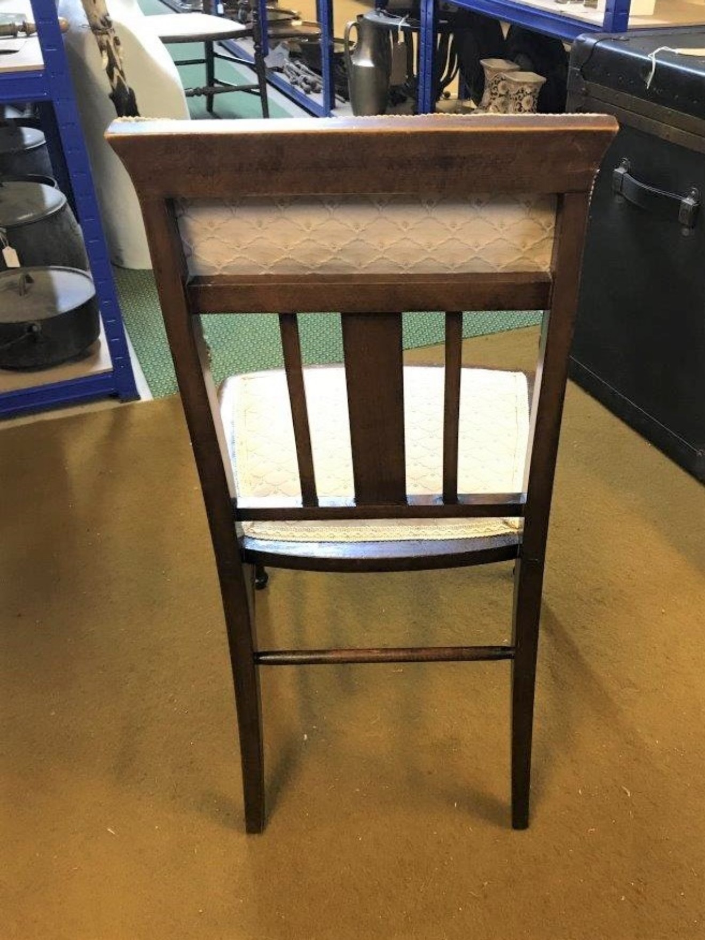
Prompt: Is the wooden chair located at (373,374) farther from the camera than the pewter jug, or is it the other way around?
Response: Farther: the pewter jug

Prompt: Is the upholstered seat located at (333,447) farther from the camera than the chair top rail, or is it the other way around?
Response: Farther: the upholstered seat

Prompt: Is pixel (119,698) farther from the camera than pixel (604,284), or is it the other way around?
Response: Farther: pixel (604,284)

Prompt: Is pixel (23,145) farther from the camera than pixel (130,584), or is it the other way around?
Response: Farther: pixel (23,145)

